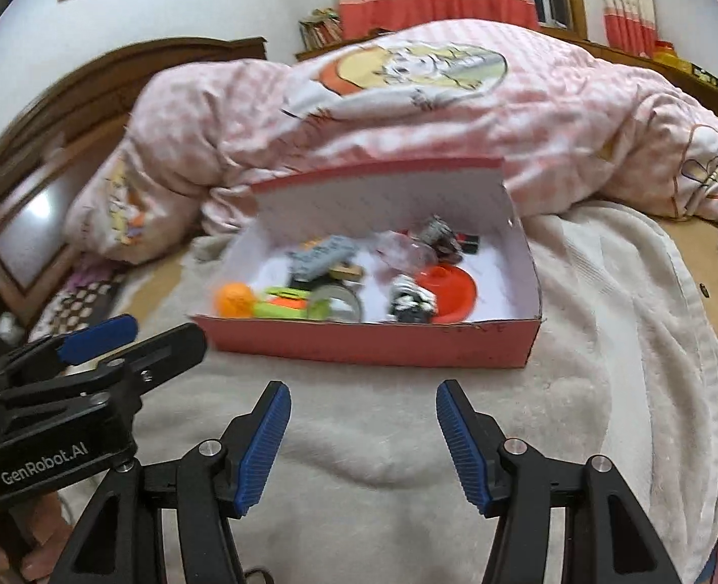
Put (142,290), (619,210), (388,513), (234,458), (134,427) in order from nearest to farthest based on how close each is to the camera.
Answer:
(234,458)
(388,513)
(134,427)
(619,210)
(142,290)

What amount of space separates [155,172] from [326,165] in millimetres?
287

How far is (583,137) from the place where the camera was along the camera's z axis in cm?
22.9

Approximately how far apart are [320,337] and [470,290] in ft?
0.425

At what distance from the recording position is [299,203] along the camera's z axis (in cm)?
33.3

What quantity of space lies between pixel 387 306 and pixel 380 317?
0.043 ft

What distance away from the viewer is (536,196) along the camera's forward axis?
26.9 cm

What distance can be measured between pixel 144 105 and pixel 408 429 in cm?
59.1

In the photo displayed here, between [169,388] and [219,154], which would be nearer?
[169,388]

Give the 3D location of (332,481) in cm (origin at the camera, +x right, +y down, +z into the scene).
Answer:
(-1.8, 12.2, 17.3)

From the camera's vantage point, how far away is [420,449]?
0.556ft

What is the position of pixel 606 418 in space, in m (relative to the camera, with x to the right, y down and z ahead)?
(0.160, 0.080, 0.140)

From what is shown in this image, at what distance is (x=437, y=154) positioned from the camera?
0.932 ft

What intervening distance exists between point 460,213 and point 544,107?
158mm

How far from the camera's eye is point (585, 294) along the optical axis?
8.53 inches

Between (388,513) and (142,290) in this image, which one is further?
(142,290)

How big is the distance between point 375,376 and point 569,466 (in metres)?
0.169

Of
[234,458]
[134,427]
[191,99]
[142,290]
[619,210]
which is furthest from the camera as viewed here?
[142,290]

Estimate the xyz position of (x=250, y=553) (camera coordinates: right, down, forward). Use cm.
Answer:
(-7.4, 17.2, 14.1)

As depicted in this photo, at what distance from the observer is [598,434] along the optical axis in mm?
140

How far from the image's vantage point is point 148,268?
46.9 centimetres

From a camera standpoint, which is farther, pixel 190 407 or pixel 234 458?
pixel 190 407

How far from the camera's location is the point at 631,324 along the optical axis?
184 millimetres
